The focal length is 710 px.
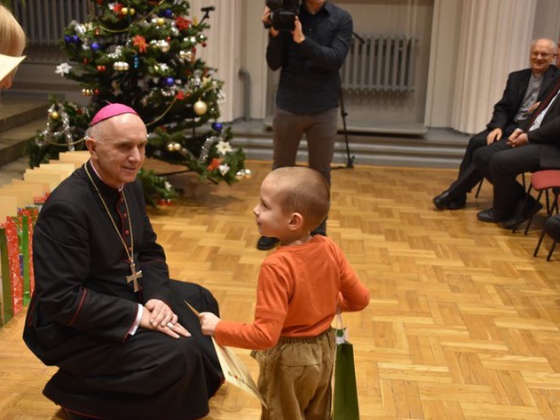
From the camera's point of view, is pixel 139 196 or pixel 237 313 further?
pixel 237 313

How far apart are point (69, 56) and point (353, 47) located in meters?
4.02

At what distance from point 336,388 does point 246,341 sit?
36 cm

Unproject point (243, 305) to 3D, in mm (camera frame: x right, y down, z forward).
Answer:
(-203, 535, 3963)

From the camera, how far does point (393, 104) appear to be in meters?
8.83

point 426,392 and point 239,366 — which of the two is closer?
point 239,366

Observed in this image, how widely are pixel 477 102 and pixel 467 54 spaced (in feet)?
1.86

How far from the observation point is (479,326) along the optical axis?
151 inches

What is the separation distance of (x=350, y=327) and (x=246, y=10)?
18.5ft

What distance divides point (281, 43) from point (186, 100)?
124 centimetres

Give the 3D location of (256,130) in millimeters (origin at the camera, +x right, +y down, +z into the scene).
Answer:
(-263, -910, 8077)

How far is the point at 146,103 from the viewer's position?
5532 millimetres

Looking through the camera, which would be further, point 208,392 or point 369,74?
point 369,74

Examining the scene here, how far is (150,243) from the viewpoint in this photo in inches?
115

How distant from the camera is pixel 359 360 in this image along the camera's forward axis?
11.3 ft

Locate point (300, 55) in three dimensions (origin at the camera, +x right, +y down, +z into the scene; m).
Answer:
(0.13, -1.00, 4.61)

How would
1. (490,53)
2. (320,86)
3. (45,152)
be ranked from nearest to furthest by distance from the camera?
(320,86)
(45,152)
(490,53)

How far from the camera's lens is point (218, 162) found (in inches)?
226

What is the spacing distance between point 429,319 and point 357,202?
240 cm

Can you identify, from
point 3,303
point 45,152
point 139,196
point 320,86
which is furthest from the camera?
point 45,152

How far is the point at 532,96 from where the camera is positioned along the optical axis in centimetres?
595

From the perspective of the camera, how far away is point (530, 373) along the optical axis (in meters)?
3.36

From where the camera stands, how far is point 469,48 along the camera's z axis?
799 cm
